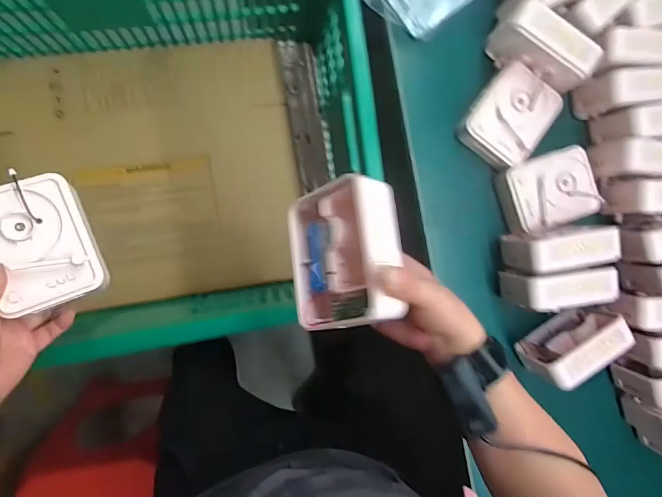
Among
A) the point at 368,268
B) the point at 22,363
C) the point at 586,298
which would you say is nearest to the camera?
the point at 368,268

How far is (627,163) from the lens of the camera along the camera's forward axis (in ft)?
1.938

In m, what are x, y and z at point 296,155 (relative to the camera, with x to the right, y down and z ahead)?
(-0.062, -0.166, 0.771)

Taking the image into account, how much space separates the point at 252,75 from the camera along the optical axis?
0.746m

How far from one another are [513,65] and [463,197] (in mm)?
201

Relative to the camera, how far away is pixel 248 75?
2.445 feet

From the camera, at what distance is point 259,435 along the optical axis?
612 millimetres

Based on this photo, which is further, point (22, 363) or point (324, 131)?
point (324, 131)

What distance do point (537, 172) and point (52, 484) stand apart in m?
1.042

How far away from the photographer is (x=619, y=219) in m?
0.646

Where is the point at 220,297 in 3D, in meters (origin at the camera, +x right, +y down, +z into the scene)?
(-0.184, 0.081, 0.718)

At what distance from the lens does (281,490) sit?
410 millimetres

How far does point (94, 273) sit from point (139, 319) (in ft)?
0.739

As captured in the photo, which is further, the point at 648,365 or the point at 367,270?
the point at 648,365

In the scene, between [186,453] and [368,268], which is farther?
[186,453]

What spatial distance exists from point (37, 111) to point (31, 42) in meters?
0.099

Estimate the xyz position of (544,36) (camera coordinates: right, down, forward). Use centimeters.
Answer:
(27.7, -27.5, 56.1)

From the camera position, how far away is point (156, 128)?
0.744 meters

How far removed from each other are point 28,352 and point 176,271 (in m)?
0.293

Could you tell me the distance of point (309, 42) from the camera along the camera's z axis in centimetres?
78.2

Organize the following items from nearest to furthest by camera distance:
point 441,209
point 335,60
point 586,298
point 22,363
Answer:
point 22,363 → point 586,298 → point 335,60 → point 441,209

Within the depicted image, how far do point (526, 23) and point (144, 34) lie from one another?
56.3 cm

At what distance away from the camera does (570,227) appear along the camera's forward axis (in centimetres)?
59.7
